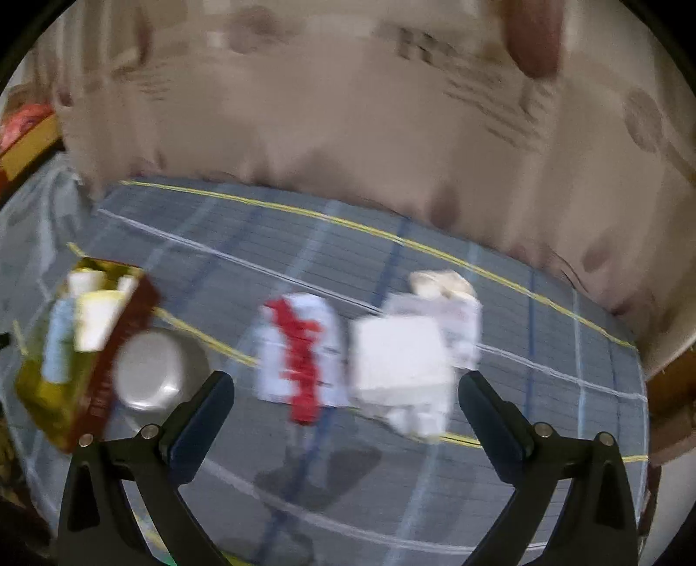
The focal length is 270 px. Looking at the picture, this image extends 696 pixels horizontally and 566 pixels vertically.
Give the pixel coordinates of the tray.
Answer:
(100, 392)

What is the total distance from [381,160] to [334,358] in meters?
0.25

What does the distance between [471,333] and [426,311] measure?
0.167ft

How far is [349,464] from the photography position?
0.20 m

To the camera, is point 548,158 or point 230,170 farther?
point 230,170

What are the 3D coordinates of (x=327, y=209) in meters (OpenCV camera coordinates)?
(-0.027, -0.122, 0.367)

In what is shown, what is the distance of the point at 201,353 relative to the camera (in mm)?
241

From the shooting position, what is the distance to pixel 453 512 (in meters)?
0.17

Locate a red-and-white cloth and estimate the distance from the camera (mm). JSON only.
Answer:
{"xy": [300, 348], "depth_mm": 236}

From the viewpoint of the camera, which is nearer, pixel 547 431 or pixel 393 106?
pixel 547 431

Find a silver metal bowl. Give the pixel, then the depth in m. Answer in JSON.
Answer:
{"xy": [152, 375], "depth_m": 0.183}

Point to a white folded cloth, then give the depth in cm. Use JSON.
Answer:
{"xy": [400, 362], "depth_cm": 17.9}

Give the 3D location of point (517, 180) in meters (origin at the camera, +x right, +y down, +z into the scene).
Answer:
(0.207, -0.141, 0.256)

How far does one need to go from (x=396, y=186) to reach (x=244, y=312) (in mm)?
251

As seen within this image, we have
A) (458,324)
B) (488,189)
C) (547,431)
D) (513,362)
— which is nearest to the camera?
(547,431)

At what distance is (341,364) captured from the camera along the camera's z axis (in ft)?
0.75

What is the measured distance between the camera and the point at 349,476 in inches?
7.45

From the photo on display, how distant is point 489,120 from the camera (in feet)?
0.70

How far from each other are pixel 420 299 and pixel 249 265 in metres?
0.21

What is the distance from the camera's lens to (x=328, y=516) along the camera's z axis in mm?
165

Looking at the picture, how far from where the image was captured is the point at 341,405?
0.22m
